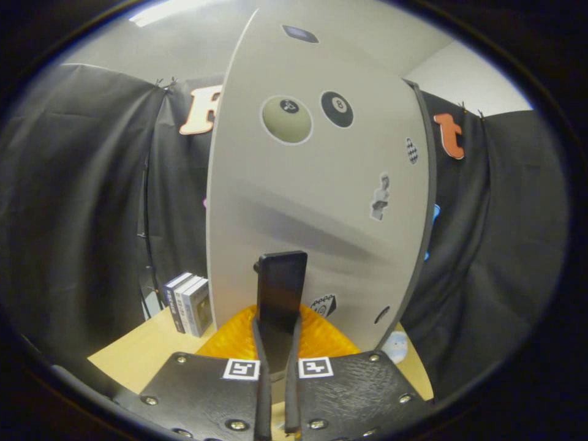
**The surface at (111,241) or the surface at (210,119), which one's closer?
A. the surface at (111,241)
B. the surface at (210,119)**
A.

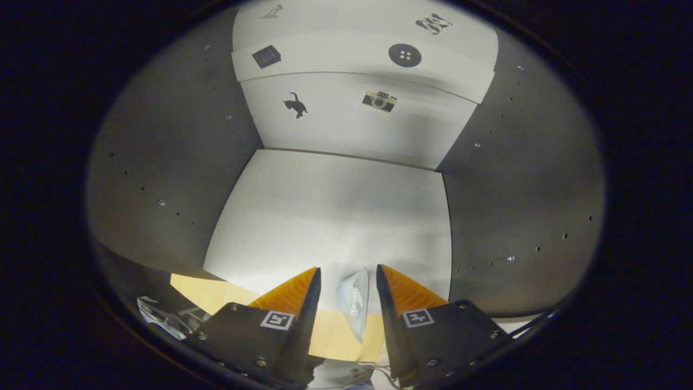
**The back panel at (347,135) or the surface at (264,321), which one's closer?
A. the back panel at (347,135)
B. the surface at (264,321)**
B.

